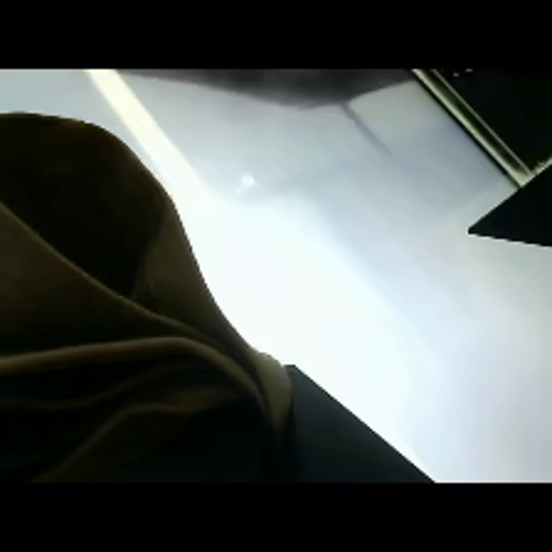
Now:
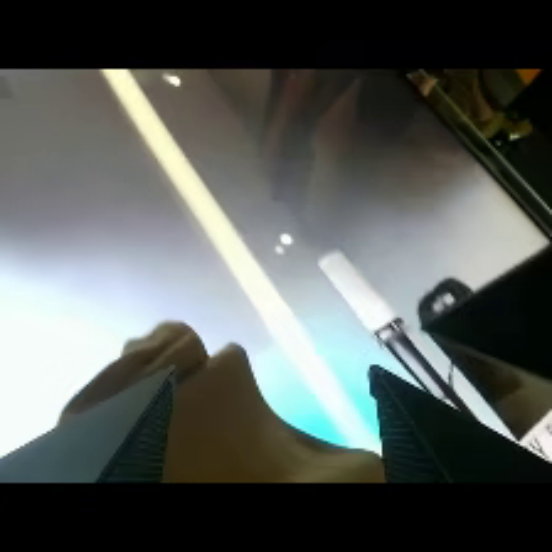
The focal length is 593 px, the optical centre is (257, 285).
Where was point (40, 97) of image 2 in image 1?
out of view
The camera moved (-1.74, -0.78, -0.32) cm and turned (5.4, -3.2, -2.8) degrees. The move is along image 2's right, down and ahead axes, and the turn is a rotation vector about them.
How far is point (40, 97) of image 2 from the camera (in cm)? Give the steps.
Same point in image 1: out of view, so can't triangulate
Estimated depth ≈ 50.1 cm
